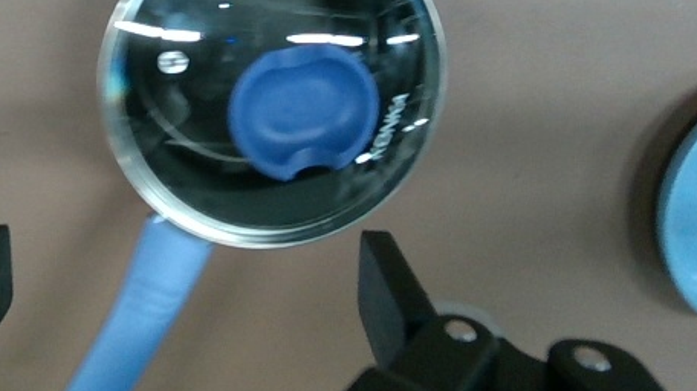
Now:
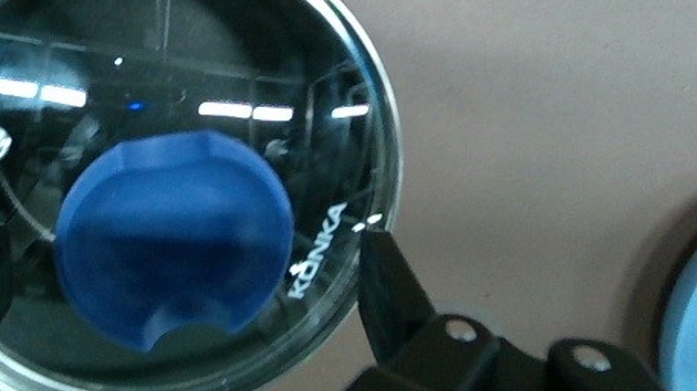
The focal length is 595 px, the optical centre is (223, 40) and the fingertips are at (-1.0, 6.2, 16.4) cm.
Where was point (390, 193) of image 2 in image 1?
[438, 91]
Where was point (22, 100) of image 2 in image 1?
[183, 35]
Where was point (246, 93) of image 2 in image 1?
[324, 27]
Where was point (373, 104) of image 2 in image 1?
[423, 30]
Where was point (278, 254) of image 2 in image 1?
[370, 116]
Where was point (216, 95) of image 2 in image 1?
[301, 29]
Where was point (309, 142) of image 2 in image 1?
[376, 56]
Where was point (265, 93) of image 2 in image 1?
[338, 26]
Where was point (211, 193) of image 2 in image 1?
[325, 81]
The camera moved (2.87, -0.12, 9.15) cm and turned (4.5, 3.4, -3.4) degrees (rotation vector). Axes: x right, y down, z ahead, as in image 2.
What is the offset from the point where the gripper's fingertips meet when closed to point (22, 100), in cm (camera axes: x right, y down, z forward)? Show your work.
Match in image 1: (183, 35)
Lens distortion: small
Without the rotation = (183, 35) rotated by (-4.5, -3.4, 3.4) degrees = (146, 78)
Shift in x = 146 - 22 = 124 px
Pixels from centre = 146 - 223 = -77 px
Depth = (focal length × move right - pixels from centre × move ahead) / shift = (595 × 2.87 - (-77) × 9.15) / 124 = (1707.65 - (-704.55)) / 124 = 2412.2 / 124 = 19.5 cm
Right of the camera = (x - centre x) × depth / focal length = (22 - 223) × 19.5 / 595 = -6.6 cm
Down from the camera = (y - centre y) × depth / focal length = (100 - 40) × 19.5 / 595 = 2.0 cm
From the fingertips = (right, down, depth) - fingertips = (-6.6, 2.0, 19.5) - (-1.0, 6.2, 16.4) = (-5.6, -4.2, 3.1) cm
Between the fingers? no
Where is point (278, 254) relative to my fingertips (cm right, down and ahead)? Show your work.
Match in image 1: (370, 116)
Lens distortion: small
Without the rotation = (370, 116) rotated by (-4.5, -3.4, 3.4) degrees = (329, 170)
Shift in y = 170 - 254 = -84 px
Pixels from centre = 170 - 40 = 130 px
Depth = (focal length × move down - pixels from centre × move ahead) / shift = (595 × (-0.12) - 130 × 9.15) / (-84) = (-71.4 - 1189.5) / (-84) = -1260.9 / (-84) = 15.0 cm
Right of the camera = (x - centre x) × depth / focal length = (278 - 223) × 15.0 / 595 = 1.4 cm
Down from the camera = (y - centre y) × depth / focal length = (254 - 40) × 15.0 / 595 = 5.4 cm
From the fingertips = (right, down, depth) - fingertips = (1.4, 5.4, 15.0) - (-1.0, 6.2, 16.4) = (2.4, -0.8, -1.4) cm
Between the fingers? maybe
